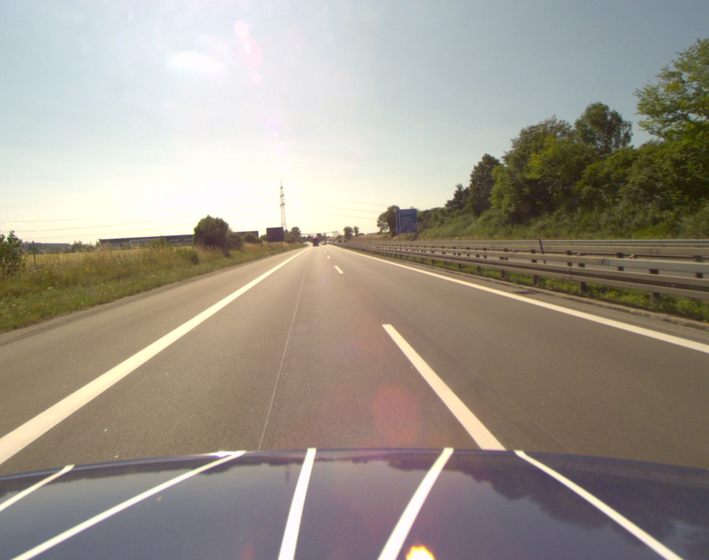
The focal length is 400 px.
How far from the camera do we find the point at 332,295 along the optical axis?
40.3 ft

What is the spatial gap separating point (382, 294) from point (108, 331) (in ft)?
23.3

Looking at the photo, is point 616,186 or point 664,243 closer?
point 664,243

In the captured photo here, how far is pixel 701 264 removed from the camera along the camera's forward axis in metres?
8.62

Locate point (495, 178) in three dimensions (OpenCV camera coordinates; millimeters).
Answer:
(22058, -16534, 66459)

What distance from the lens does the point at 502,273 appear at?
544 inches

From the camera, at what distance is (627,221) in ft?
111

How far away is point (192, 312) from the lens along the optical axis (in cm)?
967

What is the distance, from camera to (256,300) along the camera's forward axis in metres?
11.6

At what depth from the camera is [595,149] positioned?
4244 centimetres

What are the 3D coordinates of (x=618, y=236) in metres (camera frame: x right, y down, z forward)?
(20.30, -3.54, 33.83)

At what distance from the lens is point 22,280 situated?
10.9 metres

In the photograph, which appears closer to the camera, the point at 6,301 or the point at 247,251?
the point at 6,301

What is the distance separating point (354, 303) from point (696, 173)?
31032 mm

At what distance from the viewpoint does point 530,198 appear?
5159 cm

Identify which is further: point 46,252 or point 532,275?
point 46,252

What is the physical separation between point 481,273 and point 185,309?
419 inches

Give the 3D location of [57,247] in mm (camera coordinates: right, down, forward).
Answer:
(-12297, -1325, 15359)

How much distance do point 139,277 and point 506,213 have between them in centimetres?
4719

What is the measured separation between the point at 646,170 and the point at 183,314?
37174 millimetres

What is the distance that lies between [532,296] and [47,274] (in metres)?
15.1

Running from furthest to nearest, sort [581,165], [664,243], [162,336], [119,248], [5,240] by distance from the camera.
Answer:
[581,165], [664,243], [119,248], [5,240], [162,336]

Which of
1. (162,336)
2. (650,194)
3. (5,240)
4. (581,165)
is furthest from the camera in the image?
(581,165)
